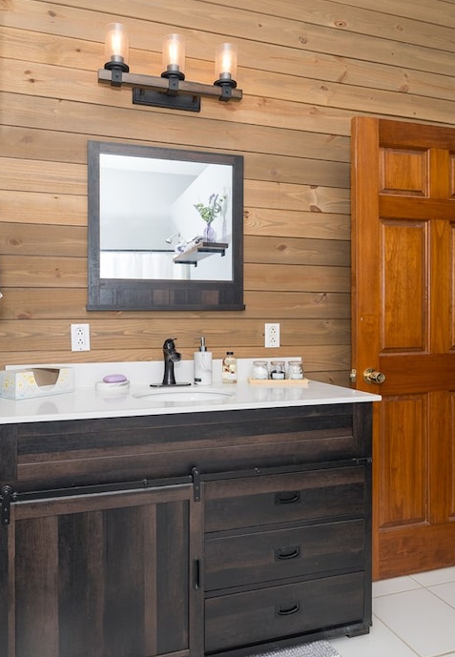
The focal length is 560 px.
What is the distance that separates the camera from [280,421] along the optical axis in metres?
1.90

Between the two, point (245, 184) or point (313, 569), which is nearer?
point (313, 569)

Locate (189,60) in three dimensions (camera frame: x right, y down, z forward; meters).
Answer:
(-0.16, -1.16, 2.54)

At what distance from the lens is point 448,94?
3002 mm

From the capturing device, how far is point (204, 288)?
8.15 ft

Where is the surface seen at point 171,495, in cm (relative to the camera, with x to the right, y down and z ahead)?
(-18, 54, 177)

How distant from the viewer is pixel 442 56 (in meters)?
2.99

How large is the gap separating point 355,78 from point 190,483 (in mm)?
2138

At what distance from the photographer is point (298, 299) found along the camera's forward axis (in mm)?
2660

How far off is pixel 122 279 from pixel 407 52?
189 cm

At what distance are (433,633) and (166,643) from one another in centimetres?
100

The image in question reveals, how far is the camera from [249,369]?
254 centimetres

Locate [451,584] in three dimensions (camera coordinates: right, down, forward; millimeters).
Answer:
(1005, 1146, 2394)

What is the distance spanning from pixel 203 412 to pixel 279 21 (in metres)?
1.93

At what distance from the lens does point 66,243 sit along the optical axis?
234 cm

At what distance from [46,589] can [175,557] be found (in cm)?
39

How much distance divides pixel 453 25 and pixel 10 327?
271cm

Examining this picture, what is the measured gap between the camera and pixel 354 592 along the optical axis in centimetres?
197

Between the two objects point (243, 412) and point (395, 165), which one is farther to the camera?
point (395, 165)

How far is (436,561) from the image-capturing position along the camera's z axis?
2545mm

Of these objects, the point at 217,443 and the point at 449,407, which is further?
the point at 449,407
